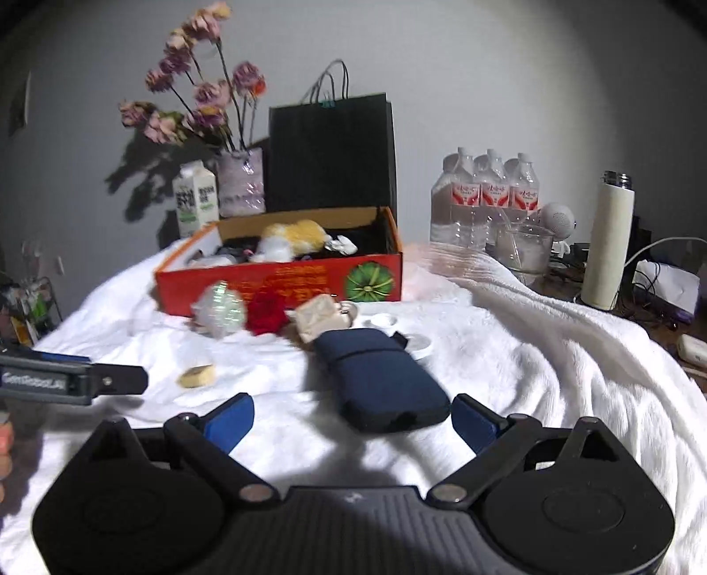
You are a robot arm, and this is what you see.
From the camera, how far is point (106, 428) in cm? 6.9
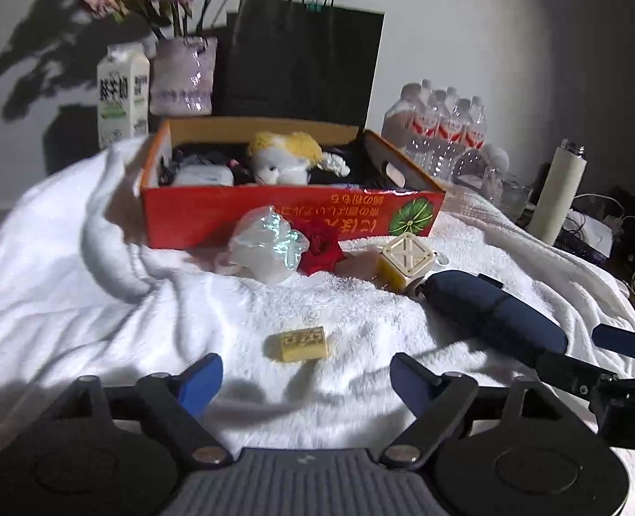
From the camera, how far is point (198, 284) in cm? 22.7
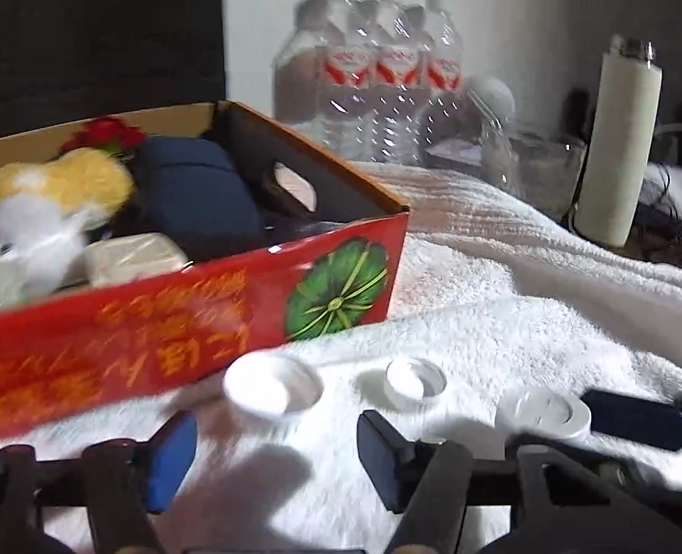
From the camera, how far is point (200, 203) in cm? 25.2
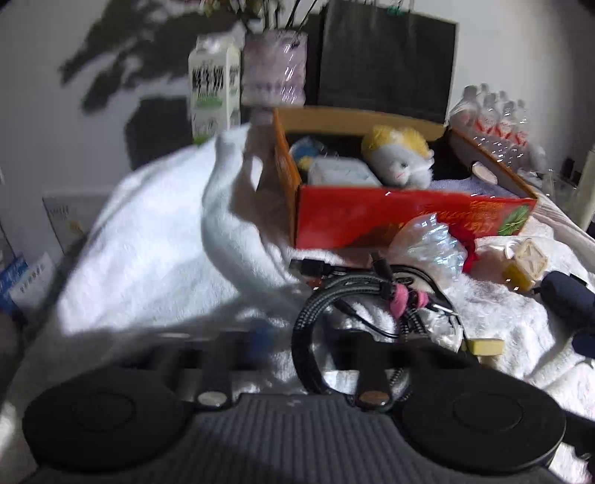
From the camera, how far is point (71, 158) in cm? 63.6
